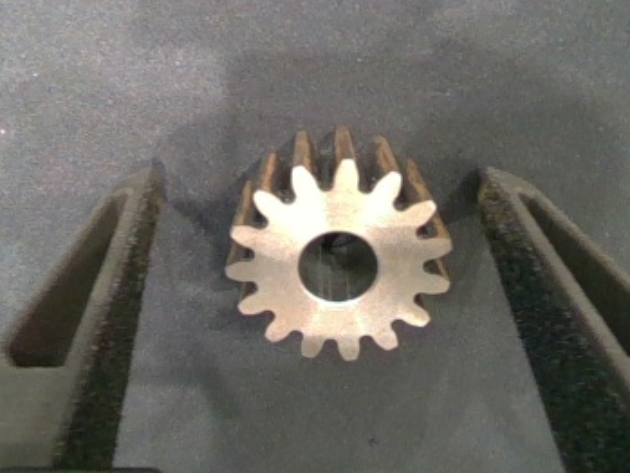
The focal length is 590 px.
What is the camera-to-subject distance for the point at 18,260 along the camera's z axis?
138 millimetres

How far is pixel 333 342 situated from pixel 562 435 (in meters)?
0.06

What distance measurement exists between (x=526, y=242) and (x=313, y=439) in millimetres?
86

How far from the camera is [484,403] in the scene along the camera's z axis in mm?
154

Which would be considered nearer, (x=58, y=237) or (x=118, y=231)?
(x=118, y=231)

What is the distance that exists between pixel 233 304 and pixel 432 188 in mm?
54

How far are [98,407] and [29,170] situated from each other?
0.07 m

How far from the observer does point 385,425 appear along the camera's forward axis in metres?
0.16

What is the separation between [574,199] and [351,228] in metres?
0.06

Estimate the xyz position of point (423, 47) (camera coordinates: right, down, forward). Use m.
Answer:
(0.021, -0.038, 0.118)

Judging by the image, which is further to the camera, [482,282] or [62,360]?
[482,282]

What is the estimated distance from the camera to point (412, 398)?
0.506ft

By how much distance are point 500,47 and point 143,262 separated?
0.08 m

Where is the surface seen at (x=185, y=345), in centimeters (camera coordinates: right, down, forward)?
(-3.3, 2.8, 14.8)

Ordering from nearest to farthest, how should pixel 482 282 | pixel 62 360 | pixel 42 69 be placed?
pixel 62 360 < pixel 42 69 < pixel 482 282

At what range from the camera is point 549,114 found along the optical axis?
12.4 centimetres

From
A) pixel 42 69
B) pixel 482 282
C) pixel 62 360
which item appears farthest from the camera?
pixel 482 282

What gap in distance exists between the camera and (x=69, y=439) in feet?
0.22

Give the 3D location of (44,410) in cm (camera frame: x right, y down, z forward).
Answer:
(-3.3, 2.1, 6.9)

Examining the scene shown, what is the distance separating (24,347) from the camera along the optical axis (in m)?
0.08

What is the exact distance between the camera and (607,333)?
8.4 cm

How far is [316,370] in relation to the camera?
0.15m
